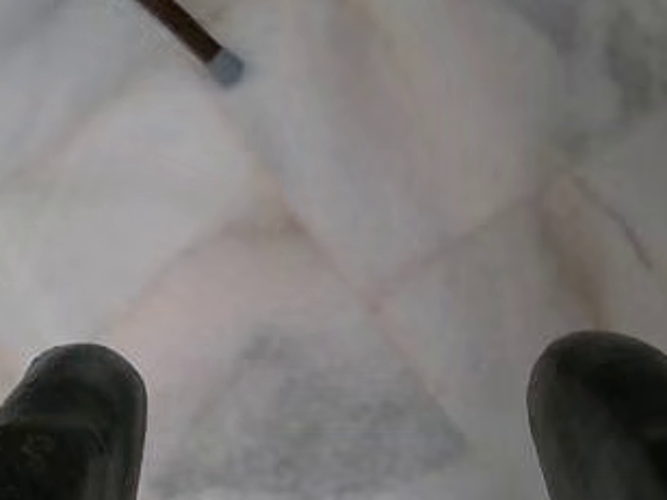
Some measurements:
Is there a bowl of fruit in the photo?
No, there isn't.
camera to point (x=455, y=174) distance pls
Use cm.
71.1 cm from the camera.
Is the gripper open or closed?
The gripper is open, with its two fingers well apart.
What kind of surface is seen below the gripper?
A pale, marble-like surface
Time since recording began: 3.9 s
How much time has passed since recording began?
3.9 s
